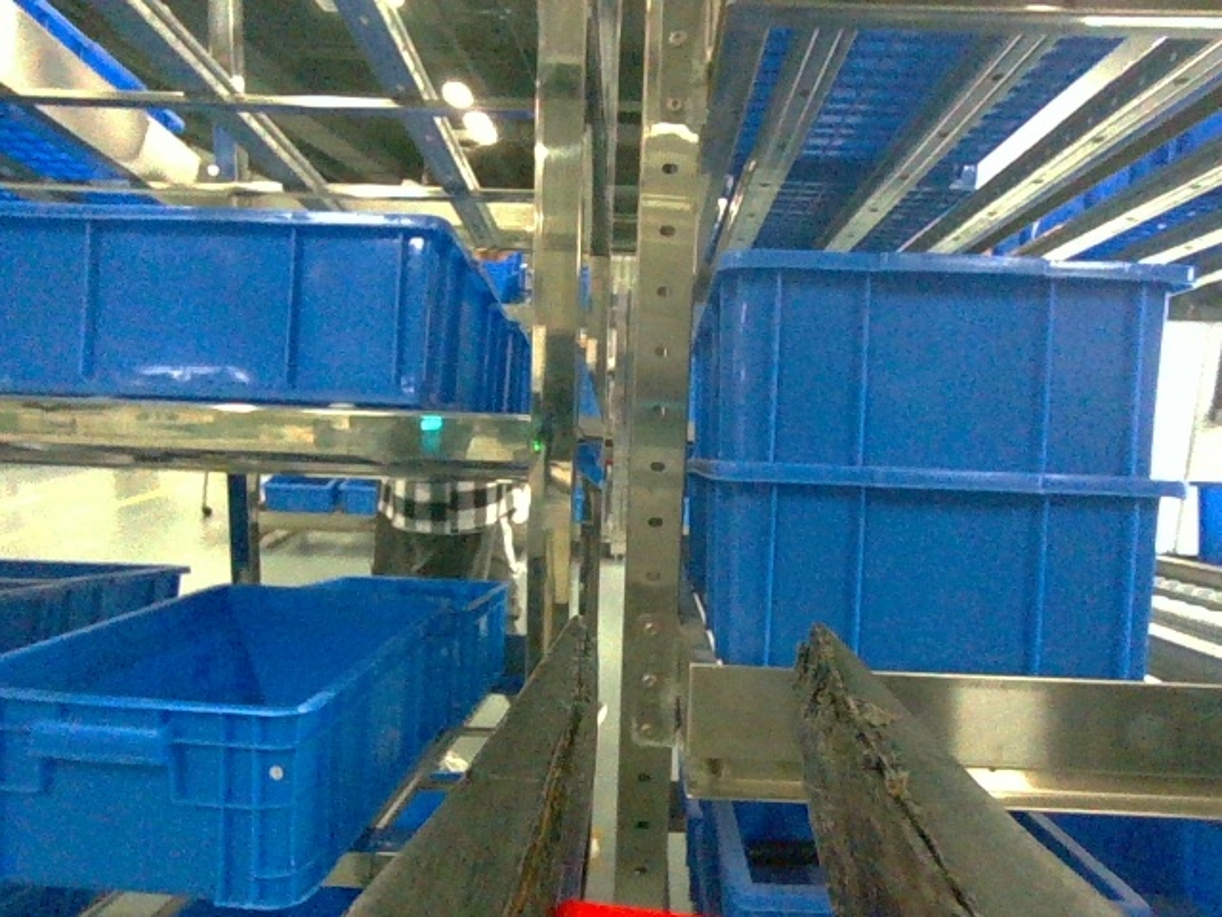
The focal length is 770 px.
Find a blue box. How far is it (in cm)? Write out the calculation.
Position in the image: (940, 572)
Edges: (707, 561), (1151, 580)
Size in pixels = √((1151 − 707)² + (580 − 561)²) = 444 px
Physical size ≈ 32.9 cm
Distance from the camera = focal length × physical size ÷ size in pixels = 770 × 32.9 ÷ 444 = 57.1 cm
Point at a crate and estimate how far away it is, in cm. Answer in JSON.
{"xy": [226, 730], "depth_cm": 58.5}
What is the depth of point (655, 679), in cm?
69.8
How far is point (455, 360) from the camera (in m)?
0.779
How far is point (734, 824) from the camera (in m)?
0.790
